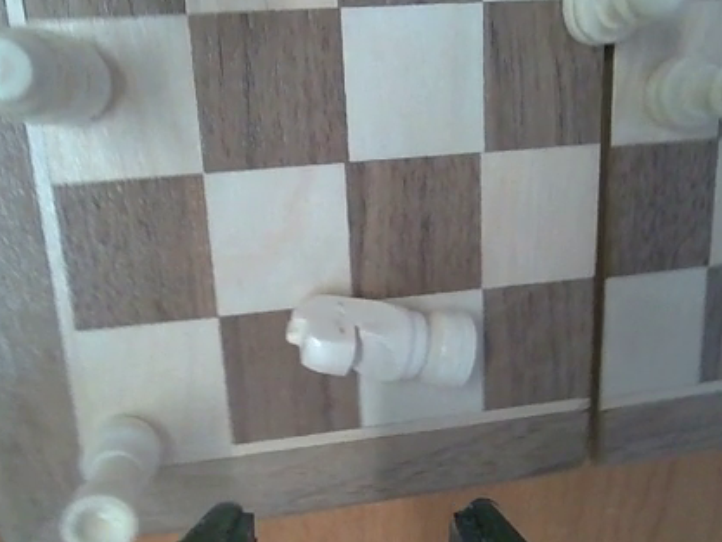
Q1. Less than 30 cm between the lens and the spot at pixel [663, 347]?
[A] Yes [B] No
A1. A

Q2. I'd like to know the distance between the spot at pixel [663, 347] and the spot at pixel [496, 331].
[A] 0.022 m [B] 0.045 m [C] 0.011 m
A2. B

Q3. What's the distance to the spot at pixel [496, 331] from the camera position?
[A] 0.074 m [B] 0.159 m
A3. B

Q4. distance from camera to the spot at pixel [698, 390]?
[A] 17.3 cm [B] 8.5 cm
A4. A

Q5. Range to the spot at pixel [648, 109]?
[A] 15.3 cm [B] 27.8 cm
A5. A

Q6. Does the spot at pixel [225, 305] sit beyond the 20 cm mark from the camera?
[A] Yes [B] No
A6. B

